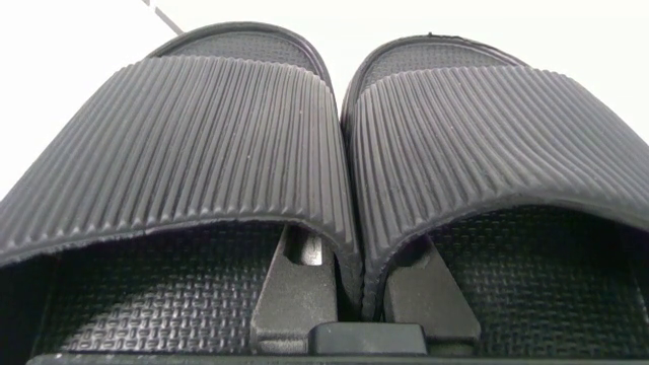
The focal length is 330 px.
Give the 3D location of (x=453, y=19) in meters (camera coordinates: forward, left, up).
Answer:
(0.389, -0.157, 0.193)

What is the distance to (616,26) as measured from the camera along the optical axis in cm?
30.5

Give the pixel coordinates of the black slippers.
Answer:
[243,142]

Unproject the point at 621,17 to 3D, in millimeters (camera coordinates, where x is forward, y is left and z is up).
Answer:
(300, -275, 151)

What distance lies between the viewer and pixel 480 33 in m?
0.376

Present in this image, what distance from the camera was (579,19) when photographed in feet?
1.051

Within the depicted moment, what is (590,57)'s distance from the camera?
32.9cm

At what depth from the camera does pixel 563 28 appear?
33.2 centimetres

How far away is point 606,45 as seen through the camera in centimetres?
31.5

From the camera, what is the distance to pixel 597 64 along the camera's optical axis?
32.8 centimetres

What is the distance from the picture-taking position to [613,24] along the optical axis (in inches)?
12.04
